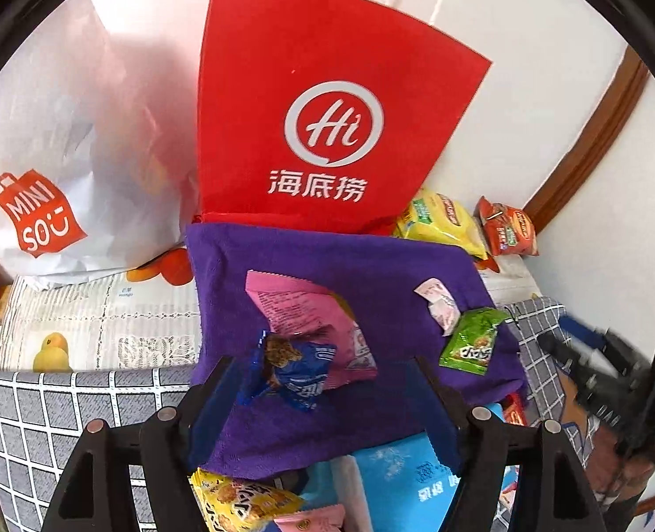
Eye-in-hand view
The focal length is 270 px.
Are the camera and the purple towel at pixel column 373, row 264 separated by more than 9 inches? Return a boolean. true
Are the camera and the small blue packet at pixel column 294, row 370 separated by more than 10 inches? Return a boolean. false
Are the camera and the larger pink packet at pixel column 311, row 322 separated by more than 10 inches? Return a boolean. false
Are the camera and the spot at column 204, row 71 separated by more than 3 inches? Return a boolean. true
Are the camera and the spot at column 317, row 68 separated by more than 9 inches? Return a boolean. false
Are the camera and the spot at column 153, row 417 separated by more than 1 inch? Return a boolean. true
